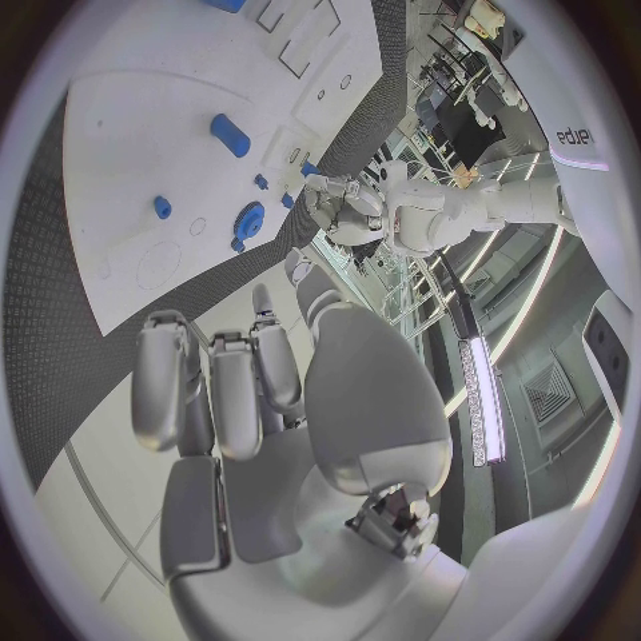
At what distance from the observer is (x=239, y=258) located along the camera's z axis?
364 millimetres

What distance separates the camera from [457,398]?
1122 millimetres

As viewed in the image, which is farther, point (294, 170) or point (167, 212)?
point (294, 170)

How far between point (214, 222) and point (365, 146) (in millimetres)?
472

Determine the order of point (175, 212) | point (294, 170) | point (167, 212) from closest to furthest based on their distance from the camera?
point (167, 212) < point (175, 212) < point (294, 170)

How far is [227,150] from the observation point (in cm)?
14.5

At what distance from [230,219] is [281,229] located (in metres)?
0.211

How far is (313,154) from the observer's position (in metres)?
0.273

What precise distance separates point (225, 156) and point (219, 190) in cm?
3.9

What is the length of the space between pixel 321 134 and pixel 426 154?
458.7cm

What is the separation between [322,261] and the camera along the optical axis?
59.71 inches

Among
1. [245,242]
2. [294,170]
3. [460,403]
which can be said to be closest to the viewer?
[294,170]

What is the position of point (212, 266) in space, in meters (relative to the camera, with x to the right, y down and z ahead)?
(-0.181, -0.078, 0.286)

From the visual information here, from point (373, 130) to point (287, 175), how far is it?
0.317 metres

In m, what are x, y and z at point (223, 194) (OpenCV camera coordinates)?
(-0.115, -0.130, 0.191)

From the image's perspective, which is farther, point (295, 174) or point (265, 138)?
point (295, 174)

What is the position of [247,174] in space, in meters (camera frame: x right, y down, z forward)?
(-0.089, -0.158, 0.200)

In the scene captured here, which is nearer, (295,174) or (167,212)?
(167,212)

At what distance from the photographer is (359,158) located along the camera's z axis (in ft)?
1.533

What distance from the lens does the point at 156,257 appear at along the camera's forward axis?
15.8 cm

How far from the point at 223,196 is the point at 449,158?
4.729 m

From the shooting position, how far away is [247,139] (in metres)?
0.108

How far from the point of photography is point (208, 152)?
0.128 metres
